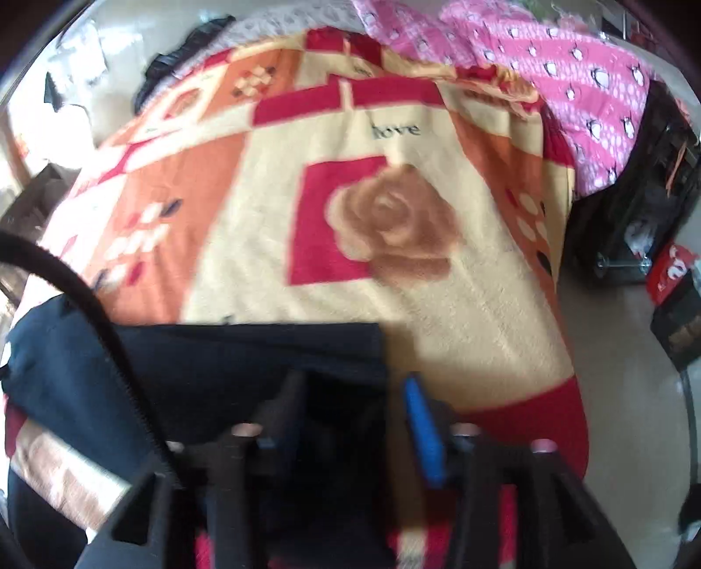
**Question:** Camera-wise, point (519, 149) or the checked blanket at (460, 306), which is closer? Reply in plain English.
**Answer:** Comparing how far point (519, 149) and the checked blanket at (460, 306) are from the camera, the nearer is the checked blanket at (460, 306).

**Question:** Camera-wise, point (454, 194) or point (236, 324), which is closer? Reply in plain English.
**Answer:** Comparing how far point (454, 194) and point (236, 324) are from the camera, the nearer is point (236, 324).

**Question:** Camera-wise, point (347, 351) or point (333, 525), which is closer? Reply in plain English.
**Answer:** Comparing how far point (347, 351) and point (333, 525) are from the camera, the nearer is point (333, 525).

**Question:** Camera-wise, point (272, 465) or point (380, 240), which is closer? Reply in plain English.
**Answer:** Comparing how far point (272, 465) and point (380, 240) are from the camera, the nearer is point (272, 465).

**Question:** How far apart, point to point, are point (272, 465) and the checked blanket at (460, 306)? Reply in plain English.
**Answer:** Measured point to point, point (272, 465) and the checked blanket at (460, 306) are 12.7 cm apart.

